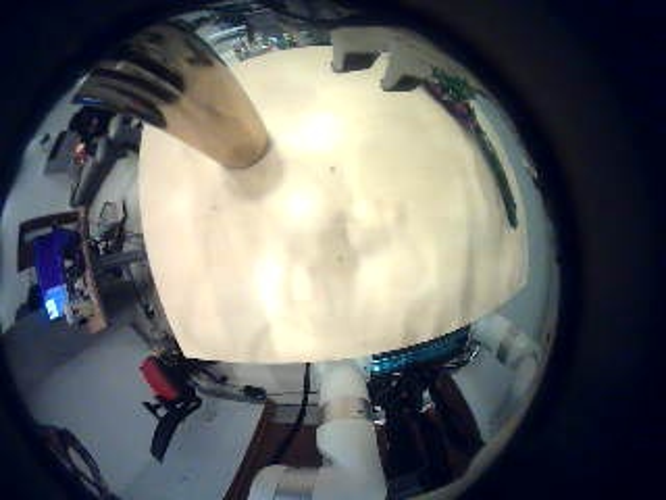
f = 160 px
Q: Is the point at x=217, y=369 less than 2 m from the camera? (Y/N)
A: Y
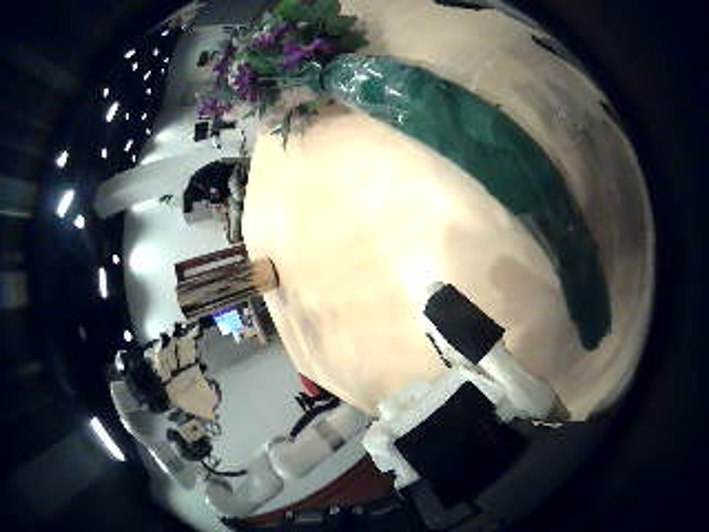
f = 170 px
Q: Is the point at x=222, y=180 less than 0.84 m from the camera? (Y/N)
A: N
